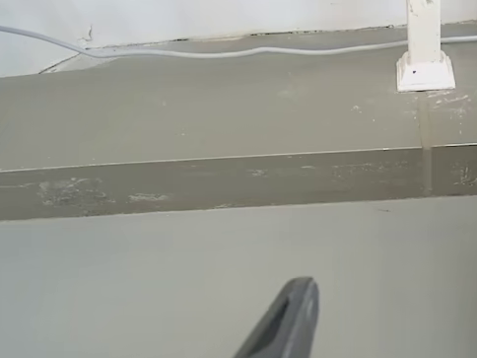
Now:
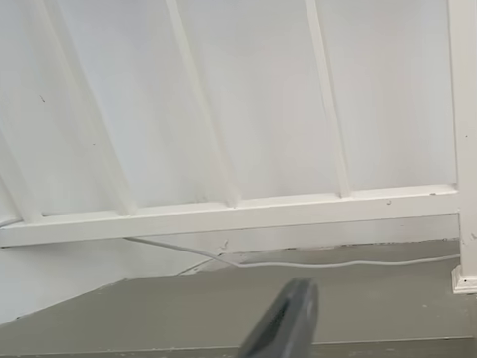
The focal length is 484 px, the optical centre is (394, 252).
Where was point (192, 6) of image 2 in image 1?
out of view
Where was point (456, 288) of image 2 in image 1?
[402, 84]
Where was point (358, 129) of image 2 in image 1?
out of view
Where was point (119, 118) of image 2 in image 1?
out of view
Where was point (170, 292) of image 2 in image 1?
[7, 97]
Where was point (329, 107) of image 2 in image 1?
out of view
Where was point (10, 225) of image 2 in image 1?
out of view
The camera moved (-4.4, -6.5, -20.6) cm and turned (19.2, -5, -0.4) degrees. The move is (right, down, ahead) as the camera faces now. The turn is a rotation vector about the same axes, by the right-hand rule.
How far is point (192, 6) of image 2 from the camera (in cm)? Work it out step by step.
In image 1: out of view, so can't triangulate
Estimated depth: about 87.2 cm
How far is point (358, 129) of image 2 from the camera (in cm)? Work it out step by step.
In image 1: out of view, so can't triangulate
Estimated depth: about 96.6 cm
